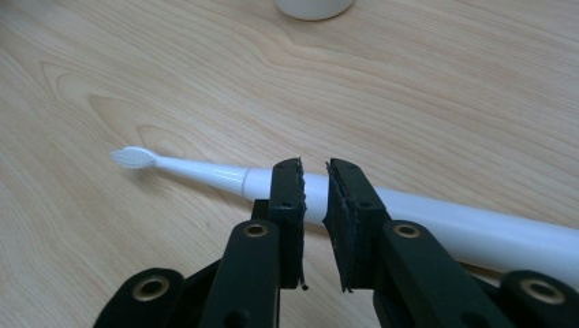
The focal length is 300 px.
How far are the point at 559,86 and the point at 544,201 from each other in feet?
0.27

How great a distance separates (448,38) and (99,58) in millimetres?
270

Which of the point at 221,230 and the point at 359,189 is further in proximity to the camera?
the point at 221,230

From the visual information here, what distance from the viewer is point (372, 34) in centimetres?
22.0

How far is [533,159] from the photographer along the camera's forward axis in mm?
161

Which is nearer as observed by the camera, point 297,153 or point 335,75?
point 297,153

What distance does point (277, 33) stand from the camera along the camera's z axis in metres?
0.23

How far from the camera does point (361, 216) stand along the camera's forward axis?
0.241 ft

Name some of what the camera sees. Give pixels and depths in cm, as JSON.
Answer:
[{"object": "toothbrush", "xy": [205, 172], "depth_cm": 16.0}]

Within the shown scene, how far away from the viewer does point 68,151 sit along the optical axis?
7.73 inches

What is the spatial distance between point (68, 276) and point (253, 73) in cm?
16.5

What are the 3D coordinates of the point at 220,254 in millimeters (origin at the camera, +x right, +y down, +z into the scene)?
(-35, 47, 153)

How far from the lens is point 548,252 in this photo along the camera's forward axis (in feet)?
0.31

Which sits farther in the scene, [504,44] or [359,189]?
[504,44]

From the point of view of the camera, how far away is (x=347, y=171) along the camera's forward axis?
0.09m

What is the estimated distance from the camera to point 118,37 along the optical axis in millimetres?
251

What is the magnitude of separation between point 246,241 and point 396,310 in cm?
3.6

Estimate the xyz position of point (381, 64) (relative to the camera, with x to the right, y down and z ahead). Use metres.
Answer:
(0.064, -0.068, 0.205)
